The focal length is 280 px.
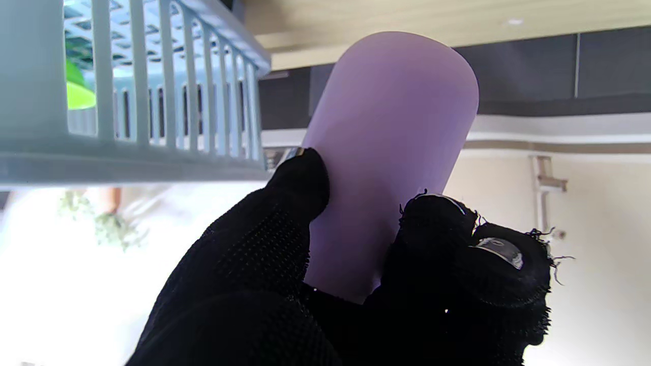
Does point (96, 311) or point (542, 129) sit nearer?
point (542, 129)

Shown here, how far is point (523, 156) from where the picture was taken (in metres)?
0.359

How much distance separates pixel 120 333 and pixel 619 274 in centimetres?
95.8

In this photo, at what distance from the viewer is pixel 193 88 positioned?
0.209m

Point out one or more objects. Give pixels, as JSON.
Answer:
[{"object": "cup", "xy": [391, 137]}]

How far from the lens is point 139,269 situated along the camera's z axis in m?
0.683

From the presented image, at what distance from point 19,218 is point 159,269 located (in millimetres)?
511

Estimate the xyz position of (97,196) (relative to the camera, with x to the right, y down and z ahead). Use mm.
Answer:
(-584, 24, 739)

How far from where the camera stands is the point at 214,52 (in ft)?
0.807

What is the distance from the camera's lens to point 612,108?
331mm

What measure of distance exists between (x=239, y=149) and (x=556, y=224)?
388 millimetres

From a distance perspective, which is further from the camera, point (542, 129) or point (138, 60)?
point (542, 129)

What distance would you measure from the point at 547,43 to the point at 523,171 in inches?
6.44

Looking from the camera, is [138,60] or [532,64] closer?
[138,60]

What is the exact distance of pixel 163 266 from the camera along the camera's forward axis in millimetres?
653

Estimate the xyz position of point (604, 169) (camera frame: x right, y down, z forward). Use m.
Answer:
(0.348, -0.023, 0.330)

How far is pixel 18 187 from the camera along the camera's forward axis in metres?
0.101

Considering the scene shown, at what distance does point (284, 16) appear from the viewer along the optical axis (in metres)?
0.318
